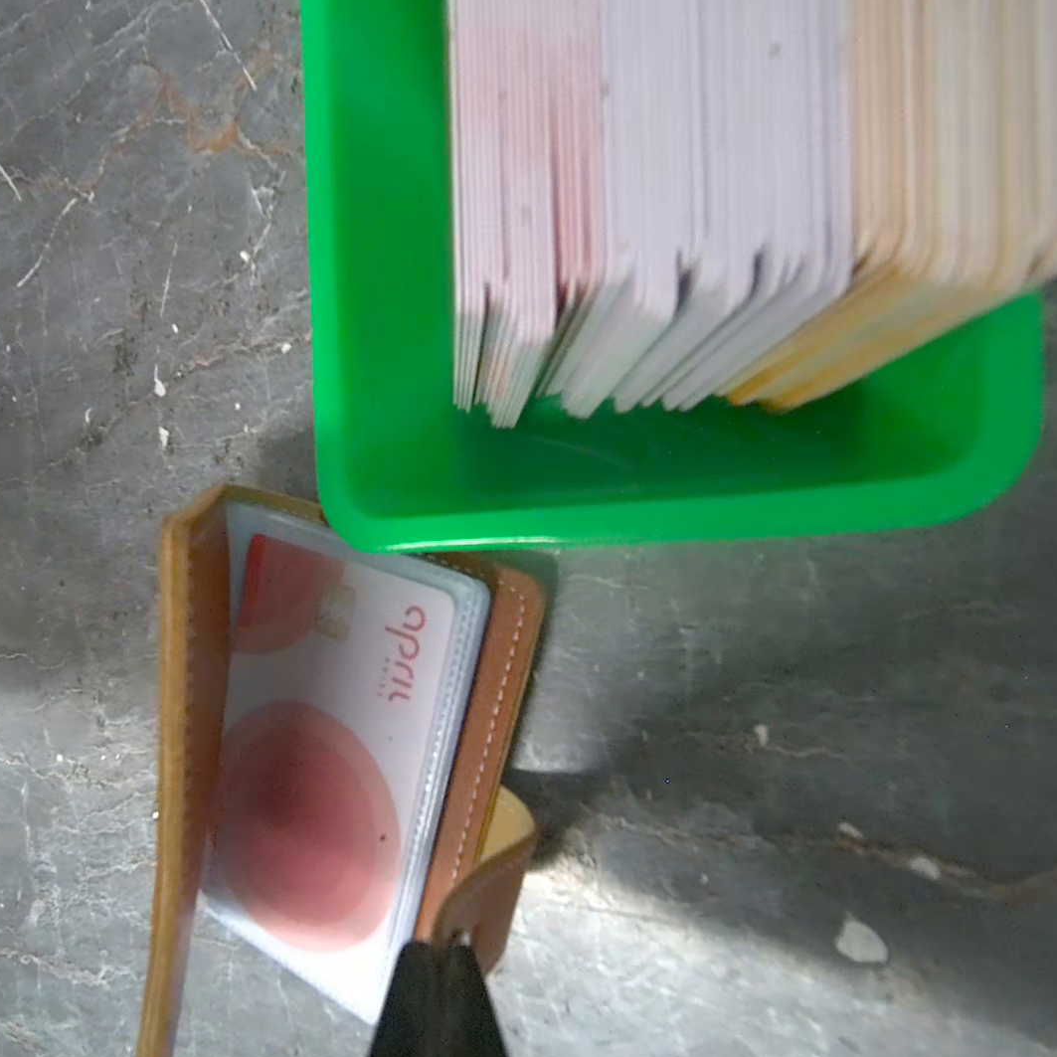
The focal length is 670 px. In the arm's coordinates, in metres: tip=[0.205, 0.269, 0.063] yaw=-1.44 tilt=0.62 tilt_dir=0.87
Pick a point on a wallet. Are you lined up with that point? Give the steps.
Wallet: at (483, 838)
Spot straight below the gripper: (522, 863)
Offset right in the image ≈ -0.009 m
Offset up in the image ≈ 0.002 m
Image right, in the arm's axes = (cos(yaw), sin(yaw)) = (cos(-1.44), sin(-1.44)) = (0.130, -0.991)
Image up, in the arm's axes = (-sin(yaw), cos(yaw)) = (0.991, 0.130)
Move = offset right * image right + offset up * image up = -0.009 * (0.130, -0.991) + 0.002 * (0.991, 0.130) = (0.001, 0.009) m
Goal = tip + move = (0.205, 0.269) + (0.001, 0.009) = (0.206, 0.278) m
Distance to move = sqrt(0.001^2 + 0.009^2) = 0.009 m
Lined up (within 0.02 m)? 0.009 < 0.02, so yes
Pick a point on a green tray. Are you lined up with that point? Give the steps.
Green tray: at (377, 85)
Spot straight below the gripper: (522, 863)
Offset right in the image ≈ -0.020 m
Offset up in the image ≈ 0.134 m
Image right, in the arm's axes = (cos(yaw), sin(yaw)) = (cos(-1.44), sin(-1.44)) = (0.130, -0.991)
Image up, in the arm's axes = (-sin(yaw), cos(yaw)) = (0.991, 0.130)
Move = offset right * image right + offset up * image up = -0.020 * (0.130, -0.991) + 0.134 * (0.991, 0.130) = (0.130, 0.037) m
Goal = tip + move = (0.205, 0.269) + (0.130, 0.037) = (0.335, 0.306) m
Distance to move = sqrt(0.130^2 + 0.037^2) = 0.135 m
Lined up (within 0.02 m)? 0.135 >= 0.02, so no
